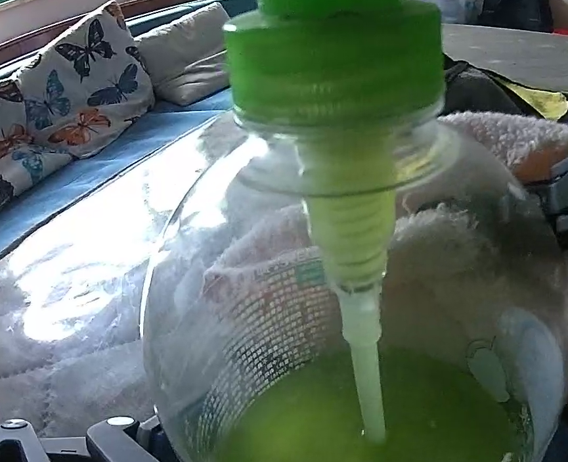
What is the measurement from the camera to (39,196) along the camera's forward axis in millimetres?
1191

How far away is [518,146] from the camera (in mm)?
121

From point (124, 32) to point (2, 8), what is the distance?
0.86 meters

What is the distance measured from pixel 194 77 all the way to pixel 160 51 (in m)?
0.18

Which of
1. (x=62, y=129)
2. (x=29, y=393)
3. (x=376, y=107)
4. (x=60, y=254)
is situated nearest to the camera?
(x=376, y=107)

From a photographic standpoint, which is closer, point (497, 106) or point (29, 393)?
point (29, 393)

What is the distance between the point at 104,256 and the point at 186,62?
5.737 feet

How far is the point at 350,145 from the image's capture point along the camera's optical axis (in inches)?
2.87

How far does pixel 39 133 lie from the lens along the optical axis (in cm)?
139.8

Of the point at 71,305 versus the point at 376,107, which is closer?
the point at 376,107

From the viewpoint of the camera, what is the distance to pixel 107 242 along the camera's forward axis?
0.28 meters

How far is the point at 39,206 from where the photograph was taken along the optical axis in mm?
1125

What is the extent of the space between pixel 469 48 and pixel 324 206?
2.152 ft

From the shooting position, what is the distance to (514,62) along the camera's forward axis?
548 millimetres

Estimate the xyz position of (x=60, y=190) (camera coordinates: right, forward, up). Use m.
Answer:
(-0.584, 1.180, 0.113)

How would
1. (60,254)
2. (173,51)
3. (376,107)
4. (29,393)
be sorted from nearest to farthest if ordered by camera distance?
(376,107)
(29,393)
(60,254)
(173,51)

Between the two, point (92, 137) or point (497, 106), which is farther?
point (92, 137)

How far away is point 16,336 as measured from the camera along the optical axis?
0.709 feet

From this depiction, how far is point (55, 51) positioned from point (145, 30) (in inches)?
20.87

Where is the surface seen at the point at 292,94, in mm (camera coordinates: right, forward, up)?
(1, 69, 20)

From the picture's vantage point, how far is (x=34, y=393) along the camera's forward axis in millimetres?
180

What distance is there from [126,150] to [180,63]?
0.62m

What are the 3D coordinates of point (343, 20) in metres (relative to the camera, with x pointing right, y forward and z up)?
(0.007, 0.065, 0.030)
